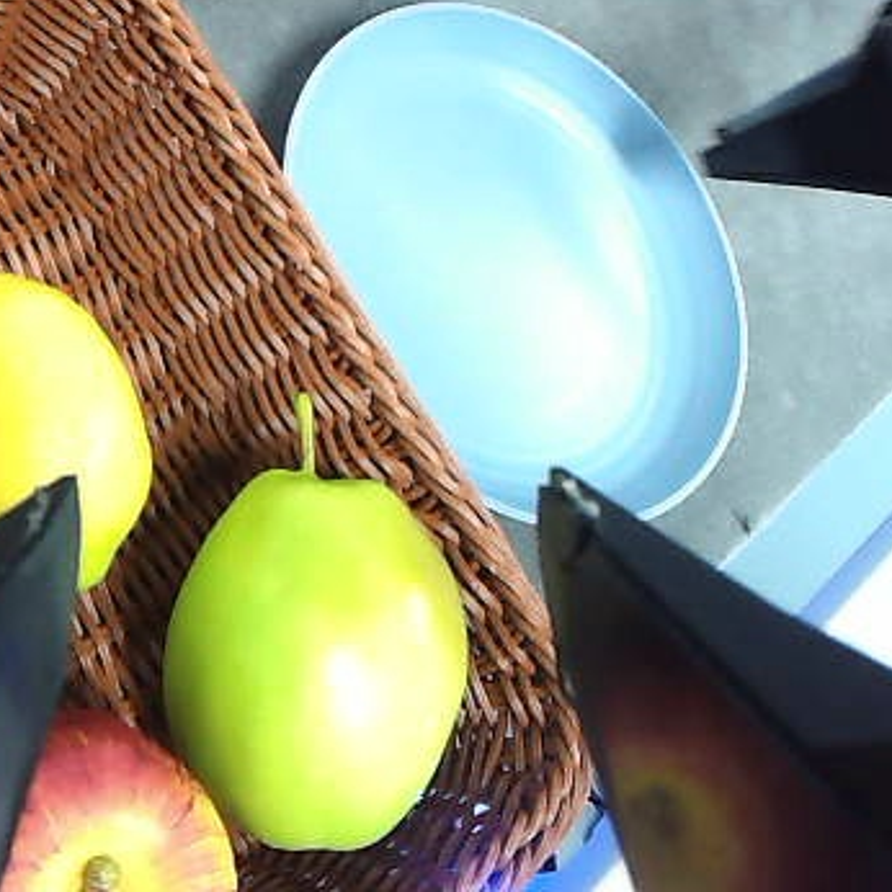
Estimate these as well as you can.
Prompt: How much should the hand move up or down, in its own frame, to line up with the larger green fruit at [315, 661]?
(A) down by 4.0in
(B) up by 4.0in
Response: (A)

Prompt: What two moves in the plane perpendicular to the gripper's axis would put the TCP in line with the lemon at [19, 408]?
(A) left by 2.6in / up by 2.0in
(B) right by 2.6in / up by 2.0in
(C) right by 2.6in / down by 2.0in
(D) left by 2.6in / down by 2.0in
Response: (D)

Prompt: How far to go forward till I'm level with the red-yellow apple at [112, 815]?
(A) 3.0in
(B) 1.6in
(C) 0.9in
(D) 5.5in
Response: (A)

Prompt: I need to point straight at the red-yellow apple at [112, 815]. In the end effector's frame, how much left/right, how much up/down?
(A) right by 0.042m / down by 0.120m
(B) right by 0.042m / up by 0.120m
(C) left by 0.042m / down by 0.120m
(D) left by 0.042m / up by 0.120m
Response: (C)

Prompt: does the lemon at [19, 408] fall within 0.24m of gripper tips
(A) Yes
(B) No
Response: (A)

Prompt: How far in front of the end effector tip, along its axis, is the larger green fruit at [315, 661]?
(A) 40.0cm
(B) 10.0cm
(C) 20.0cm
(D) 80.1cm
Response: (B)

